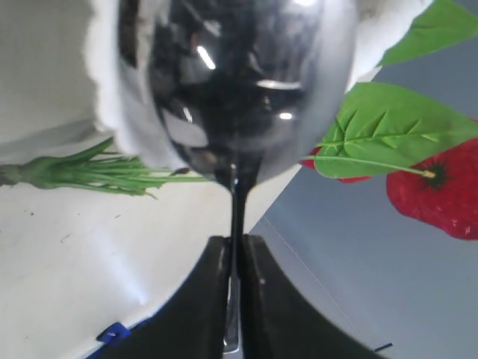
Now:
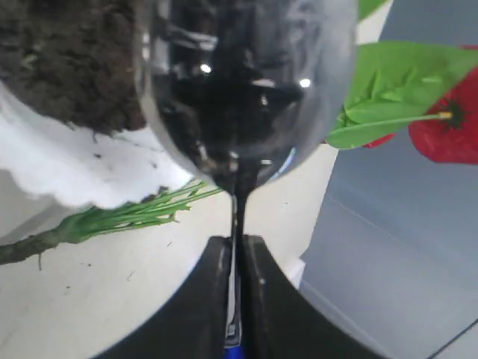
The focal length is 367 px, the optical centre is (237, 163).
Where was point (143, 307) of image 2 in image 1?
[65, 274]
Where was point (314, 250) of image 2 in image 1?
hidden
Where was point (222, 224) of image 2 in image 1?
[173, 211]
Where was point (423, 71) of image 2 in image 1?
[425, 127]
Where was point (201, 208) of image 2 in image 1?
[163, 189]
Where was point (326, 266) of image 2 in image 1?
hidden
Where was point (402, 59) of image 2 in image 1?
[412, 110]
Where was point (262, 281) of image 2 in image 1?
on the gripper
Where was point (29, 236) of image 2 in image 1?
out of view
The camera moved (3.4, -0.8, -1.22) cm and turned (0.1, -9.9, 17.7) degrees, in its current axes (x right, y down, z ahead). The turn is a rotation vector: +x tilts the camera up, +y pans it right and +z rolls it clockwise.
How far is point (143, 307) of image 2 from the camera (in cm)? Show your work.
Match in image 1: (65, 274)
Lens distortion: small
With the camera's turn undone = (65, 274) rotated by (-0.1, 9.9, -17.7) degrees = (175, 304)
Shift in x = 175 − 143 = 32 px
Pixels from centre = 175 − 237 = -62 px
Depth = (focal length × move right − pixels from centre × move ahead) / shift = (367 × 3.4 − (-62) × (-1.22)) / 32 = (1247.8 − 75.64) / 32 = 1172.16 / 32 = 36.6 cm
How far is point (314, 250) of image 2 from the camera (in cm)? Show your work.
Match in image 1: hidden, so can't triangulate
Depth by eye ≈ 119.9 cm
